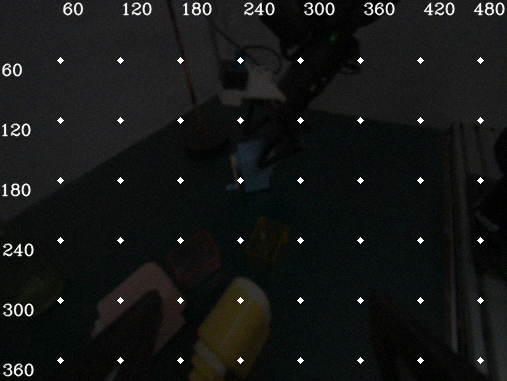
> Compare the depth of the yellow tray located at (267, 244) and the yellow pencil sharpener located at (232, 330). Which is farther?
the yellow tray
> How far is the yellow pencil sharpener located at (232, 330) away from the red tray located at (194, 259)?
0.156 meters
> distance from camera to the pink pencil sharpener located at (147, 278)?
0.236 meters
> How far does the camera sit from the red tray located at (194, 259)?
0.329 meters
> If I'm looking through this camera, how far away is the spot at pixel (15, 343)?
0.285 meters
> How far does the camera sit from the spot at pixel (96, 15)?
0.467 meters
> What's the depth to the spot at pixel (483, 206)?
0.298 meters
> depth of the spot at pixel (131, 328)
0.076 meters
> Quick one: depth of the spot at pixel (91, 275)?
0.338 meters
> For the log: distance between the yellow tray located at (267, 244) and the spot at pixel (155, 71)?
0.559 meters
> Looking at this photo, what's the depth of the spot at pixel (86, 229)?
0.403 meters
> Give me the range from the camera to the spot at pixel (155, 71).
0.605 meters
